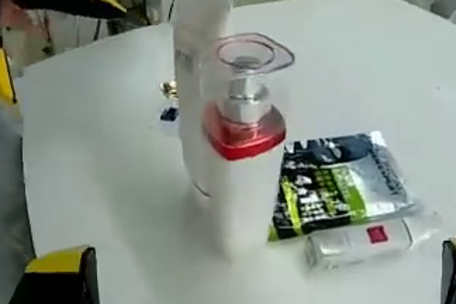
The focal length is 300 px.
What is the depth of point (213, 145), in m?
0.146
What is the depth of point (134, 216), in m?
0.235
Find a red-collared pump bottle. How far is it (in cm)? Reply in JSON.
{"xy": [242, 123], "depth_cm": 14.0}
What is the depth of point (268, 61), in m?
0.127
